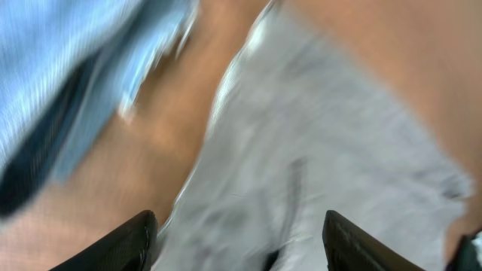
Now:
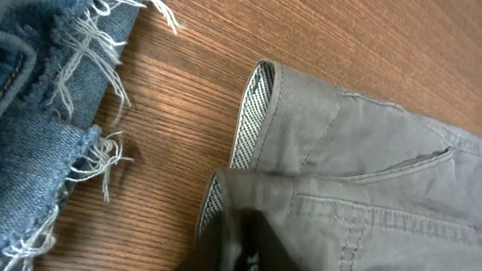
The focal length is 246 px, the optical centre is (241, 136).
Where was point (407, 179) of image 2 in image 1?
[344, 111]
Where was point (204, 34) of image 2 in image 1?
out of view
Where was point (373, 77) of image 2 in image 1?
[335, 40]
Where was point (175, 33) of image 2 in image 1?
out of view
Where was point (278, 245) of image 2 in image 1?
on the gripper
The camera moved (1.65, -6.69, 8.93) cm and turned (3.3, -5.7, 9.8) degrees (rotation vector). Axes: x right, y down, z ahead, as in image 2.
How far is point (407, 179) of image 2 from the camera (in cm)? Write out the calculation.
Match in image 1: (344, 111)
Lens distortion: small
Corrected for the turn = (344, 111) rotated by (-3.3, 5.7, -9.8) degrees = (368, 104)
Parallax in y = 104 - 179 = -75 px
Pixels from centre = 104 - 136 = -32 px
Depth = (focal length · move down - pixels from centre · move ahead) / parallax = (246 · (-6.69) - (-32) · 8.93) / (-75) = (-1645.74 - (-285.76)) / (-75) = -1359.98 / (-75) = 18.1 cm
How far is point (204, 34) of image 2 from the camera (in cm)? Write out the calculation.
Match in image 1: out of view, so can't triangulate
Estimated depth ≈ 12.3 cm
